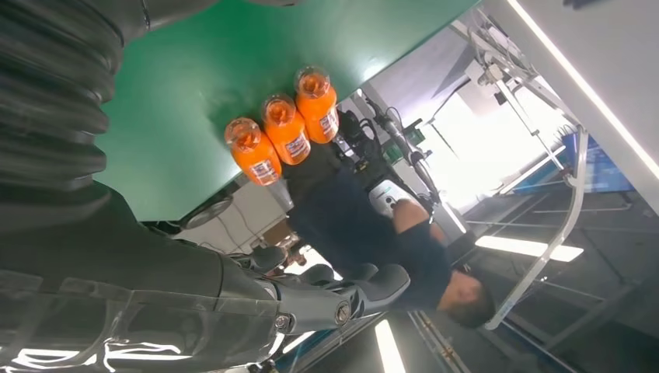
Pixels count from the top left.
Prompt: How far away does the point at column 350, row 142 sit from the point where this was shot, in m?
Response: Approximately 2.014 metres.

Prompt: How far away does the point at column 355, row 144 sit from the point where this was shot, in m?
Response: Approximately 2.002 metres.

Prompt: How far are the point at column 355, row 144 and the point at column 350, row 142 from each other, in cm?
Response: Approximately 3.3 centimetres.

